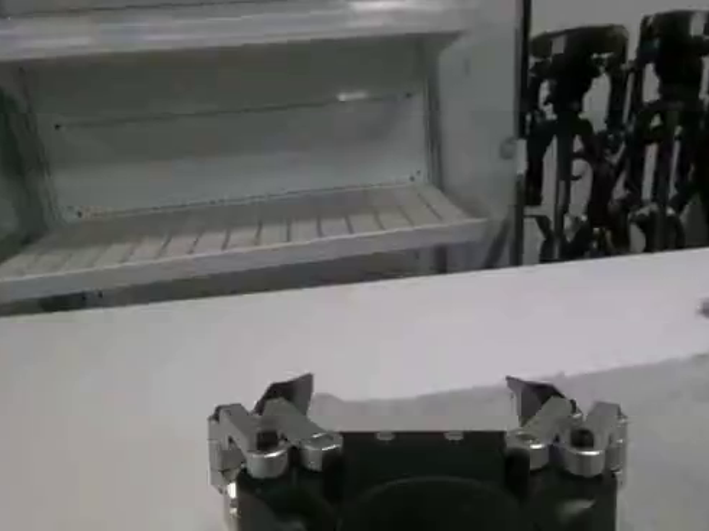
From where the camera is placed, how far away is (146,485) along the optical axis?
27.3cm

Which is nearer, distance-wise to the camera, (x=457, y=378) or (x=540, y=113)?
(x=457, y=378)

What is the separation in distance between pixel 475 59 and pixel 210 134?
24.65 inches

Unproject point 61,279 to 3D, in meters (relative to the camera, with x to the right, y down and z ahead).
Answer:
(-0.491, 0.023, 0.823)

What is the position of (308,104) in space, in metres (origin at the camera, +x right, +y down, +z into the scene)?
(-0.108, -0.380, 1.138)

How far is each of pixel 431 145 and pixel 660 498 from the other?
1.038 meters

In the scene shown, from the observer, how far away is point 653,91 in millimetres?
1053

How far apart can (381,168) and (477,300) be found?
0.812 meters

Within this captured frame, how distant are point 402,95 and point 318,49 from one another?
0.221 metres

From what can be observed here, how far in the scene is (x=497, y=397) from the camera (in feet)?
1.030

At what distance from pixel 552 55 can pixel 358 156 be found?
1.597 feet

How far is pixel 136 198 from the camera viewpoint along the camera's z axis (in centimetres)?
115.8

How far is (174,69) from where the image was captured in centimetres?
108.2

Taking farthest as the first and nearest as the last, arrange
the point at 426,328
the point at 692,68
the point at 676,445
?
the point at 692,68, the point at 426,328, the point at 676,445

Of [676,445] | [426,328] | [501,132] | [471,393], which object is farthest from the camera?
[501,132]

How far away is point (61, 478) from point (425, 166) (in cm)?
105.8

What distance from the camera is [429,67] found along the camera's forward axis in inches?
44.27

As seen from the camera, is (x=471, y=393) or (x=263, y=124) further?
(x=263, y=124)

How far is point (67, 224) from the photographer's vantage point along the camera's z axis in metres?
1.129

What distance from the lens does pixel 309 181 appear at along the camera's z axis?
3.924 ft

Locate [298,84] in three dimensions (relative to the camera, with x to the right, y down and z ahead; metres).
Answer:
(-0.129, -0.420, 1.119)

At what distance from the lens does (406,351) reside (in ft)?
1.239

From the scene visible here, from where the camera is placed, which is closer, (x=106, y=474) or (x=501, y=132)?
(x=106, y=474)
